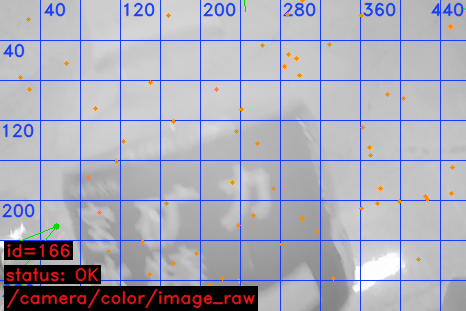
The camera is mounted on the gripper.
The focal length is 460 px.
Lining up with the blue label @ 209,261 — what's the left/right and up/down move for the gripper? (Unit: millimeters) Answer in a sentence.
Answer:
Centering the claw on the blue label @ 209,261 means moving it 1 mm left and 8 mm up.
